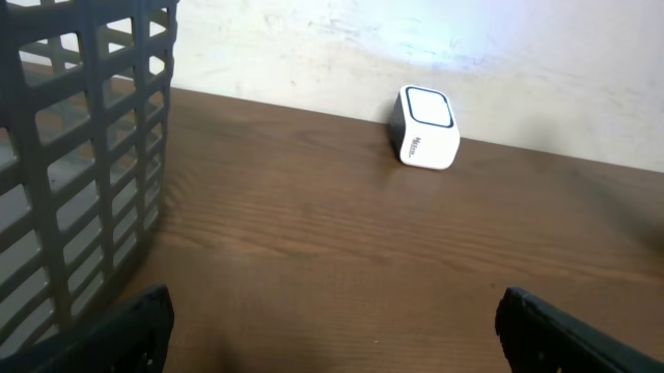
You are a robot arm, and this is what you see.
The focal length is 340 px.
The camera is separated from the point at (91, 314) by 20.8 centimetres.
For the point at (283, 176) versus the point at (631, 98), the deeper object is the point at (631, 98).
The point at (279, 238) lies at roughly 33.6 centimetres from the camera.
Of the point at (361, 148) and the point at (544, 98), the one with the larger depth is the point at (544, 98).
Seen from the camera, the point at (224, 75) lies at a depth of 56.1 centimetres.
Taking depth into account, the point at (91, 314) and the point at (631, 98) are 88.6 centimetres apart.
The segment joining the point at (279, 238) and the point at (224, 75) has a length of 35.3 centimetres.
